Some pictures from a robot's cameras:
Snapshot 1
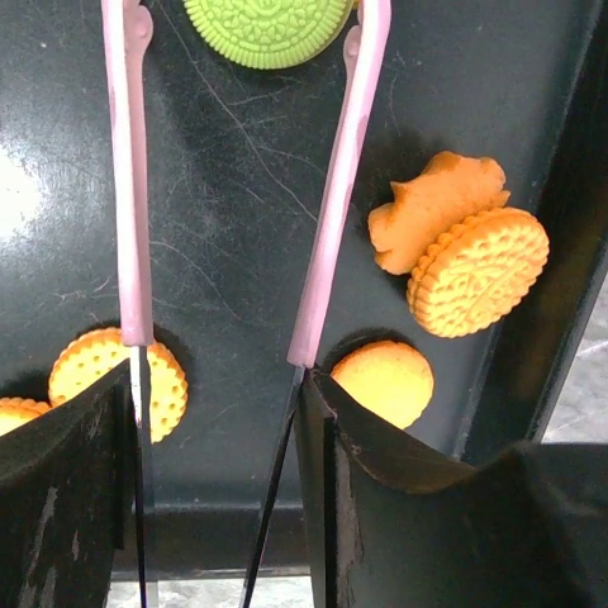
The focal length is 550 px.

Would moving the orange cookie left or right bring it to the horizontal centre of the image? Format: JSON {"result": "left"}
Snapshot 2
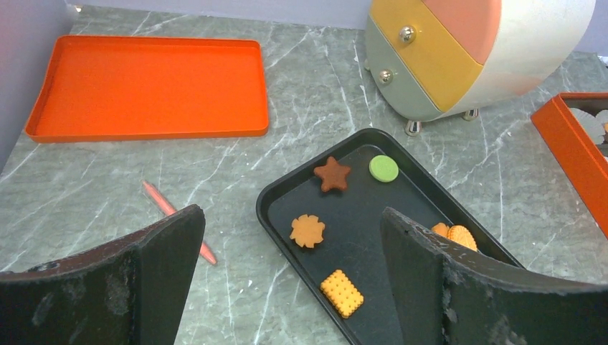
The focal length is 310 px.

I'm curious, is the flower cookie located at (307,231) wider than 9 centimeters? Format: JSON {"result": false}
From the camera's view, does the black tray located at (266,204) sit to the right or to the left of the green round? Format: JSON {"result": "left"}
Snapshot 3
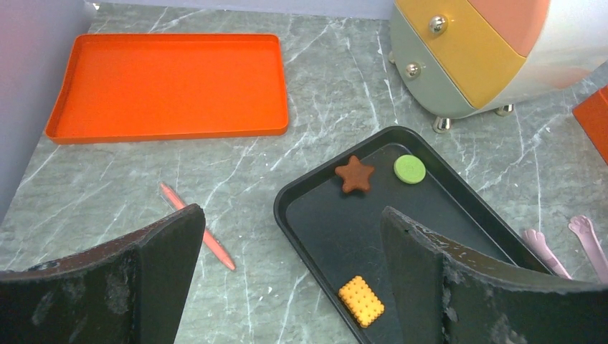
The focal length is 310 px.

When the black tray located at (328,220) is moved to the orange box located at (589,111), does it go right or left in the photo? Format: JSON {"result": "right"}
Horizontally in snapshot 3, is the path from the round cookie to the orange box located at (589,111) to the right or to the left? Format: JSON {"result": "right"}
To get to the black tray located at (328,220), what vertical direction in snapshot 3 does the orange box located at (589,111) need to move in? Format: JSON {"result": "down"}
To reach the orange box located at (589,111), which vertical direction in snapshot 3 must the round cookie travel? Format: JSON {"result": "up"}
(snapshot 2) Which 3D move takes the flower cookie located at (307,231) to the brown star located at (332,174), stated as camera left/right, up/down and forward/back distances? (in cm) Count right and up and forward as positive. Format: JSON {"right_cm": 3.5, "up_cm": 7.2, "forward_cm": 4.2}
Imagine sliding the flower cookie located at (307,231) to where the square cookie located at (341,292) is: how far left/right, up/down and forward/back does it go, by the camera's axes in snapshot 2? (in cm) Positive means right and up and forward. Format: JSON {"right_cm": 4.0, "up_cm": -6.6, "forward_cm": -2.7}
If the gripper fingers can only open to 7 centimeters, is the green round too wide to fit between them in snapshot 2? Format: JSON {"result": false}
